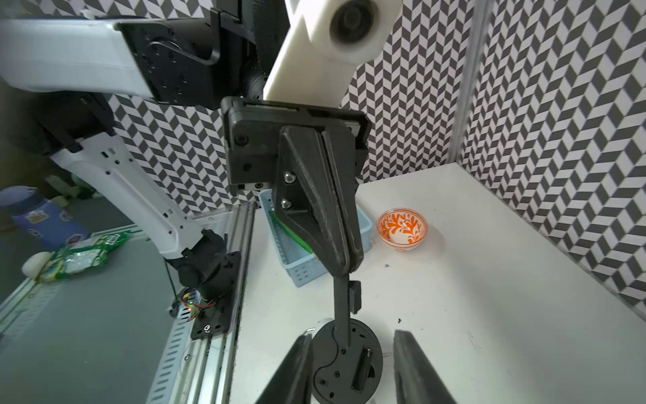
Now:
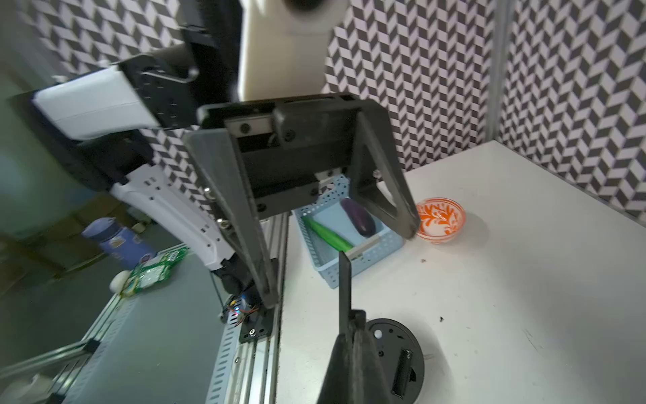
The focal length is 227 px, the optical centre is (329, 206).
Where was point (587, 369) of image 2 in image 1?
[515, 368]
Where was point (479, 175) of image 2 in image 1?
[439, 192]
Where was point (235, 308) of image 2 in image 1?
[188, 302]
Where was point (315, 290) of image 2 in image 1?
[279, 287]
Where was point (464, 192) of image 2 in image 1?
[426, 206]
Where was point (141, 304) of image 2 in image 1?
[64, 292]
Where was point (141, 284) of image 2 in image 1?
[68, 269]
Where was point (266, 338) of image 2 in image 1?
[223, 335]
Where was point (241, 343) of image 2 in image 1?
[193, 340]
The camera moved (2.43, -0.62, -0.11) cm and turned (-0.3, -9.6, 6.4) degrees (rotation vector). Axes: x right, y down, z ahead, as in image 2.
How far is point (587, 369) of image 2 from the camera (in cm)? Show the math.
Match in image 1: (515, 368)
Lens distortion: small, but non-square pixels can throw off triangulation
Depth ~ 28.5 cm
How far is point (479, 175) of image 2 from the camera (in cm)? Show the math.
Match in image 1: (439, 192)
Lens distortion: small
With the camera's turn undone = (439, 192) rotated by (0.3, 9.6, -6.4) degrees = (488, 174)
Disparity in x = 488 - 479 = 9 px, too small to triangulate
Depth ~ 59.9 cm
